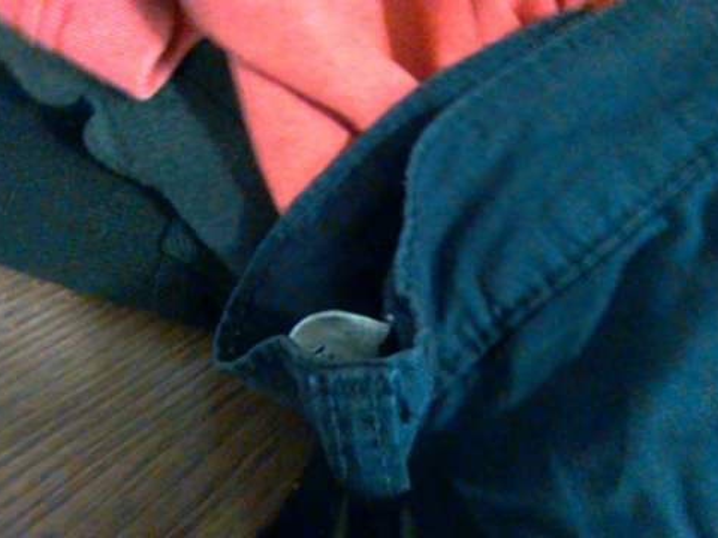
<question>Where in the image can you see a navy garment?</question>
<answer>[615, 256]</answer>
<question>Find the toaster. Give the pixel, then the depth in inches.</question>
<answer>I don't see a toaster.</answer>
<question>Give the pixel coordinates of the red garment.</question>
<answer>[331, 75]</answer>
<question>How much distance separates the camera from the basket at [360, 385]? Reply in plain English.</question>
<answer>I don't see any basket in this image.</answer>
